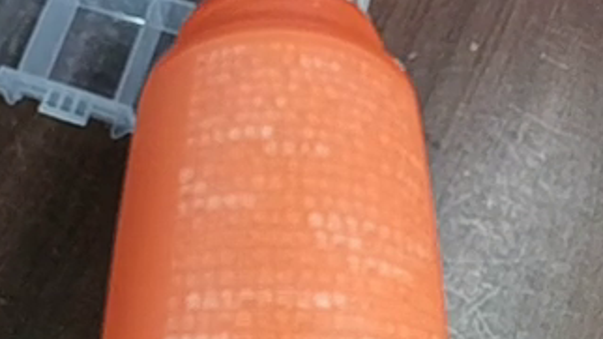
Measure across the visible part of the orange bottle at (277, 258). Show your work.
True size ≈ 4.5 cm
Opposite edges: (115, 258), (439, 258)
Size in the image = 439 - 115 = 324 px
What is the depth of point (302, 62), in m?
0.092
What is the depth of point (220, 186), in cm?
8.0
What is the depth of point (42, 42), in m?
0.155
